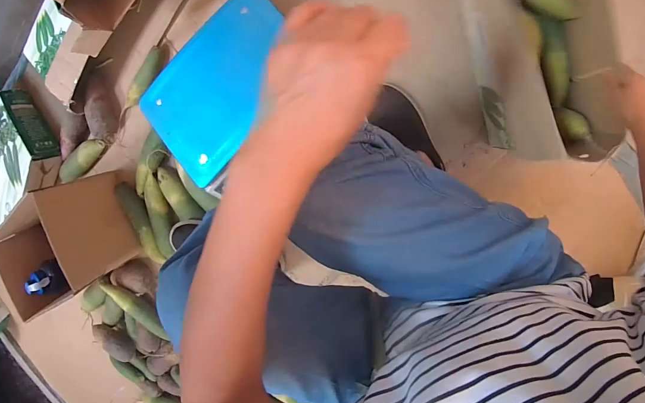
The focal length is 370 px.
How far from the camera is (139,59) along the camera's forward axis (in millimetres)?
747

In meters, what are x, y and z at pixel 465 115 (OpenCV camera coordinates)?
(0.278, -0.169, 0.665)

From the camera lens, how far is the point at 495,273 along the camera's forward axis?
35.5cm

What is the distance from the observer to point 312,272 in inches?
31.72

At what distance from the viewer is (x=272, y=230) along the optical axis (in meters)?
0.230

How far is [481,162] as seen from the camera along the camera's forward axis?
684 millimetres

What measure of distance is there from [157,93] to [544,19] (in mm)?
733

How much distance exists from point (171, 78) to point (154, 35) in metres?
0.197

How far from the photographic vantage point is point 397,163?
323 mm

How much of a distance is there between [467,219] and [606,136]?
1.071ft

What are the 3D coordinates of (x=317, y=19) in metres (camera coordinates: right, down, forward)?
(-0.008, -0.113, 0.211)

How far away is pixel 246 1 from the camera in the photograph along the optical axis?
1.935 feet

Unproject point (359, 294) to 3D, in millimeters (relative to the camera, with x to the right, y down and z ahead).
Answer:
(45, 123, 473)

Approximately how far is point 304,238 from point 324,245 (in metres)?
0.020

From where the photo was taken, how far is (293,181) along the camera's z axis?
8.66 inches

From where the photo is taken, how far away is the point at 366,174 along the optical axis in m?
0.301
